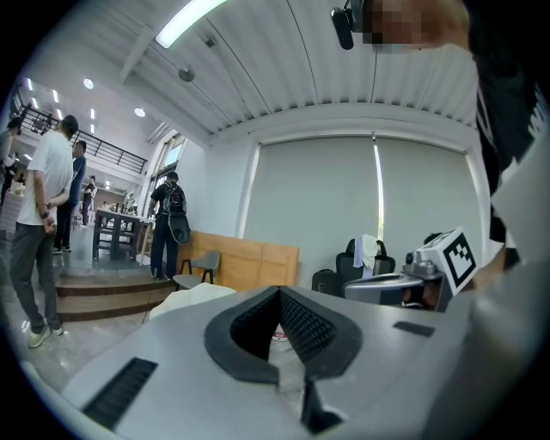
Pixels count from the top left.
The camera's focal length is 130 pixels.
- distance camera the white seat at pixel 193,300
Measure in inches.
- ~35.3 in
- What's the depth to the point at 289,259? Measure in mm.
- ~1322 mm
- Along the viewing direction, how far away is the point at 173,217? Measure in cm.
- ~155.7 cm
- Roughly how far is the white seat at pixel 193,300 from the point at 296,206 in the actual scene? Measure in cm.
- ~148.0 cm
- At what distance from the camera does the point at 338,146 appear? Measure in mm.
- ~1563 mm
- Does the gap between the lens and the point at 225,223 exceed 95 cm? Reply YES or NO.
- YES
